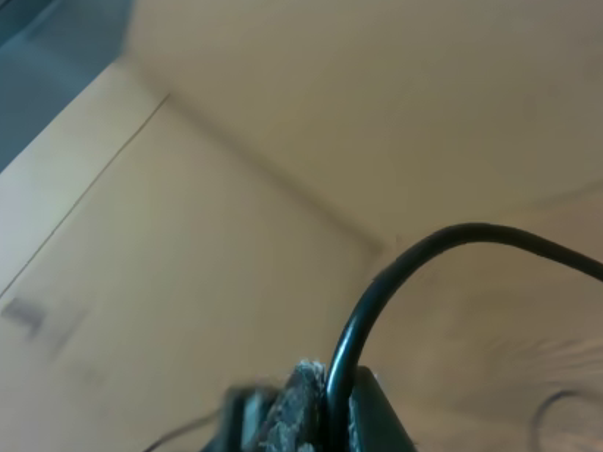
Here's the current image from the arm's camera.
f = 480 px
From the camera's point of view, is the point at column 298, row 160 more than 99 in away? No
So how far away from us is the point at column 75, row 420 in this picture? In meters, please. The depth is 0.942 m.
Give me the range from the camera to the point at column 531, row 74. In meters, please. 0.581 m from the camera.
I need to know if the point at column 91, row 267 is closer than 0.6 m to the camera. No
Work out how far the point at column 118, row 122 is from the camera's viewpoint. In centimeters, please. Its depth is about 109.4 cm.
